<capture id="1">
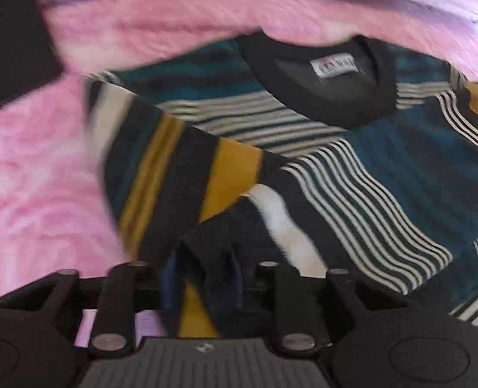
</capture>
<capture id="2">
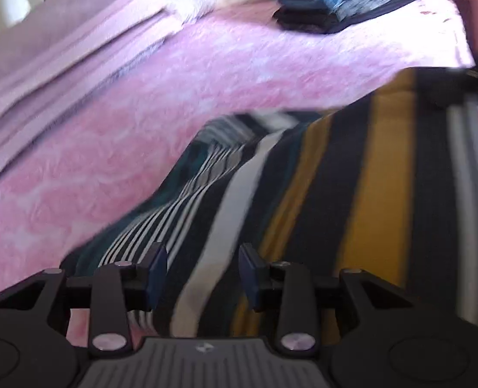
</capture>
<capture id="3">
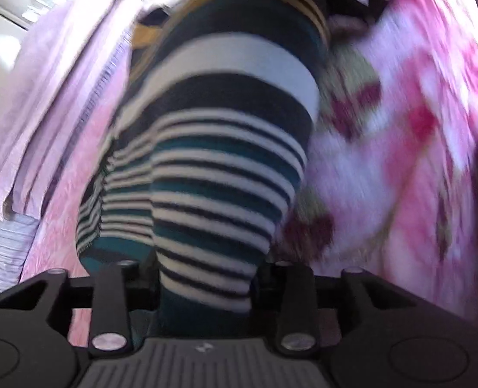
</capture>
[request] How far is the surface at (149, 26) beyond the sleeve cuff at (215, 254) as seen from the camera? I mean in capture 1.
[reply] 10.9 centimeters
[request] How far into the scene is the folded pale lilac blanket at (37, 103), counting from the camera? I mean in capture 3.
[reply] 70.0 centimeters
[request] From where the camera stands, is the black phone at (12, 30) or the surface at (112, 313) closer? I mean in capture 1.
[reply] the surface at (112, 313)
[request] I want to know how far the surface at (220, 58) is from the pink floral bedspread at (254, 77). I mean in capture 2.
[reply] 19.0 centimeters
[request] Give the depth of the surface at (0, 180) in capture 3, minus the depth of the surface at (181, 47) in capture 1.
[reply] 39.4 centimeters
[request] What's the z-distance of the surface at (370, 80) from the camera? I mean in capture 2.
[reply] 42.6 centimeters
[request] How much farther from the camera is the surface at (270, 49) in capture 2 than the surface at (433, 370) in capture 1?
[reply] 58.8 centimeters
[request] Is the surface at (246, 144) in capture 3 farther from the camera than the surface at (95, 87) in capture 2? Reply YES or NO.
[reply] NO
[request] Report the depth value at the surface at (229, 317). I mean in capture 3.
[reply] 9.1 centimeters
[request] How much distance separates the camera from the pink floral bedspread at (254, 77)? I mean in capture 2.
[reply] 55.1 centimeters
